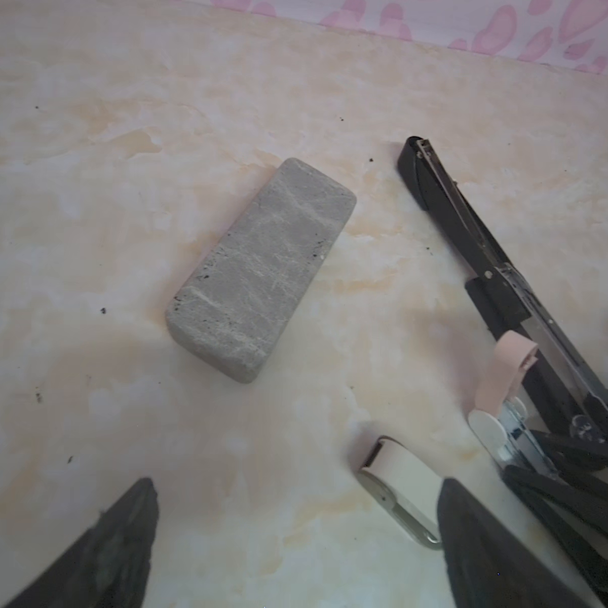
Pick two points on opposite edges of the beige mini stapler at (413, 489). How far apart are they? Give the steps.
Real size ~ 3.8 cm
Edges: (388, 514), (433, 470)
Size in the image = sqrt((433 - 388)**2 + (514 - 470)**2) = 63 px
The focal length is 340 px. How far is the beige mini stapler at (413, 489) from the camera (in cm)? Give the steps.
Distance = focal length * real size / size in the image = 340 * 3.8 / 63 = 20.5 cm
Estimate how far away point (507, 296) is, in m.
0.266
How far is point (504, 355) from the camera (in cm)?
20.1
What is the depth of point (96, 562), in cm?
6.7
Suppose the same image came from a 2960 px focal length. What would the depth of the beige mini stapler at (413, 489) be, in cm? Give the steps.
Distance = focal length * real size / size in the image = 2960 * 3.8 / 63 = 178.5 cm
